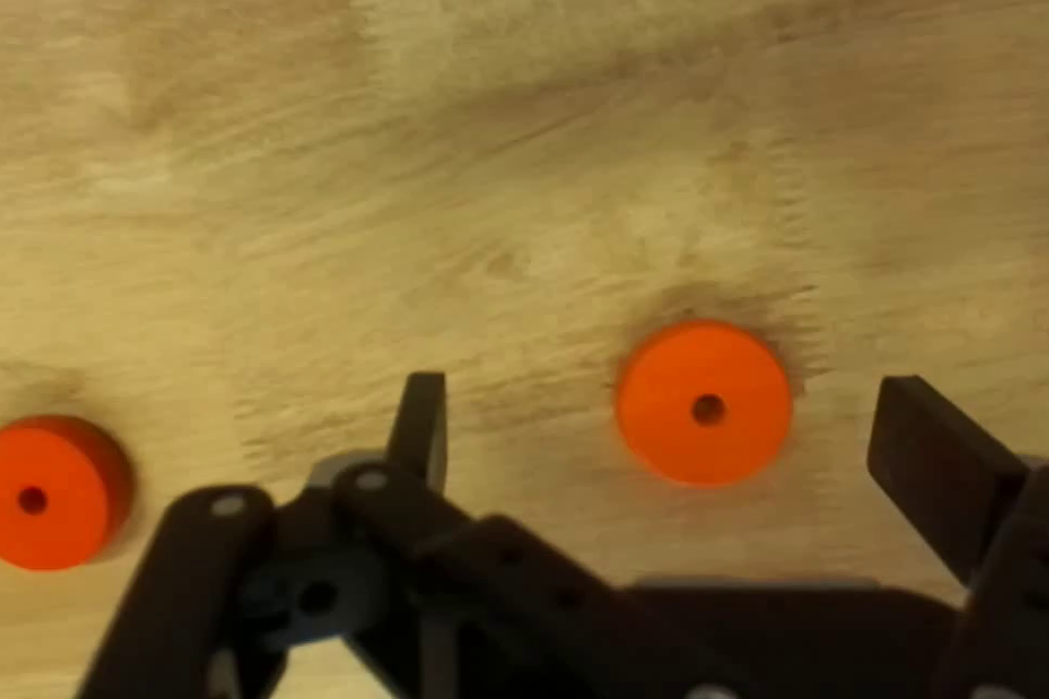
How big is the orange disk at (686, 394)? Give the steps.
Physical size ≈ 3.8 cm
Opposite edges: (625, 364), (782, 443)
Size in the image = √((782 − 625)² + (443 − 364)²) = 176 px
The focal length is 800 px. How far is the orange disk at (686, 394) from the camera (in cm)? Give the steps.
Depth = focal length × physical size / size in the image = 800 × 3.8 / 176 = 17.3 cm
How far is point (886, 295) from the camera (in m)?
0.177
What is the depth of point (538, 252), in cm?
18.1
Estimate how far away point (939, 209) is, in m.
0.173
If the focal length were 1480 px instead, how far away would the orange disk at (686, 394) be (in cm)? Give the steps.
Depth = focal length × physical size / size in the image = 1480 × 3.8 / 176 = 32.0 cm
